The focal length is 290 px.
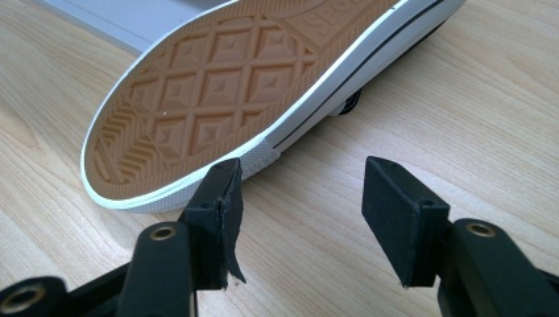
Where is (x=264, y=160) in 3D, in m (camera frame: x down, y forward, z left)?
(0.001, 0.131, 0.007)

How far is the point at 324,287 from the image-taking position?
148 mm

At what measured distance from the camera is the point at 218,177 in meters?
0.09

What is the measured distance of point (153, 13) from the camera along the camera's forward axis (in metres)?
0.22

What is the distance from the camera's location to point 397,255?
0.08 metres

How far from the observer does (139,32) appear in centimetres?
21.5

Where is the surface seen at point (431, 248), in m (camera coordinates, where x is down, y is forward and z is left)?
(0.023, 0.072, -0.039)

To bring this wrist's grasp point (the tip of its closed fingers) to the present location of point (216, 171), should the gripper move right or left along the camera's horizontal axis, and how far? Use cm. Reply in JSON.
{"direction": "left", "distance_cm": 2.8}

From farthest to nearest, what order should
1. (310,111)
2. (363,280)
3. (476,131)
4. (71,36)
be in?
(71,36) → (476,131) → (363,280) → (310,111)

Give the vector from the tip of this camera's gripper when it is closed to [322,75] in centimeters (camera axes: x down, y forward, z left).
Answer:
(-4.2, 1.0, -1.0)

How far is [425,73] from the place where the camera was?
0.20m

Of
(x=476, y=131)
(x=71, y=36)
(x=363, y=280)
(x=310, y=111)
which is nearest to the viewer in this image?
(x=310, y=111)

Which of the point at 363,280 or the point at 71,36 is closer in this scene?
the point at 363,280

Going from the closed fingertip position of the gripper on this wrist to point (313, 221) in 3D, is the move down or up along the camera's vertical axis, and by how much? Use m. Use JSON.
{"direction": "down", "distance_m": 0.029}

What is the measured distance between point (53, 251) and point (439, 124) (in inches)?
9.60

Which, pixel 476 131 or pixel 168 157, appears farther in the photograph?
pixel 476 131

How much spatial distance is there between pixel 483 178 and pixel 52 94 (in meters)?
0.30

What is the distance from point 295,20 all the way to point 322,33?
17 mm

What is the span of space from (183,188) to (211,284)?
58 mm

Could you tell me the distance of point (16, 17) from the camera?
24.8 centimetres

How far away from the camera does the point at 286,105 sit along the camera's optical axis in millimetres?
122

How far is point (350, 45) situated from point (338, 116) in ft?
0.22

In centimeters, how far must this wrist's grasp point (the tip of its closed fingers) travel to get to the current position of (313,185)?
5.9

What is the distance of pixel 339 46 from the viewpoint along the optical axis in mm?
126

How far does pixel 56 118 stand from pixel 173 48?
118 millimetres

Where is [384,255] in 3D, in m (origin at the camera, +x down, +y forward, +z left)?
(0.052, 0.151, -0.056)

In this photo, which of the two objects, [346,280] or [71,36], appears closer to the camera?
[346,280]
